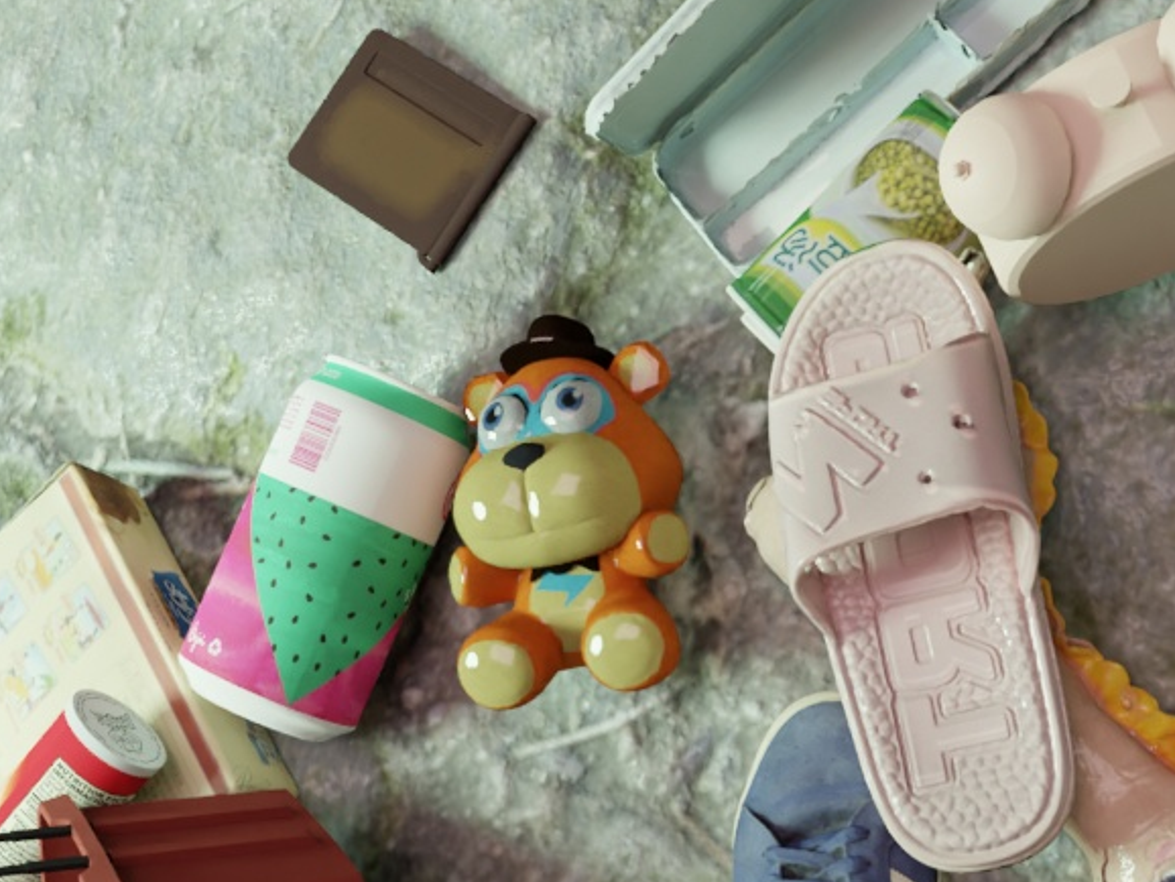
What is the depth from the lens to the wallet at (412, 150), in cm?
95.1
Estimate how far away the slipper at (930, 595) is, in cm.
68.0
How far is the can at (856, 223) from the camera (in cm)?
78.4
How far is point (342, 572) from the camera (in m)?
0.821
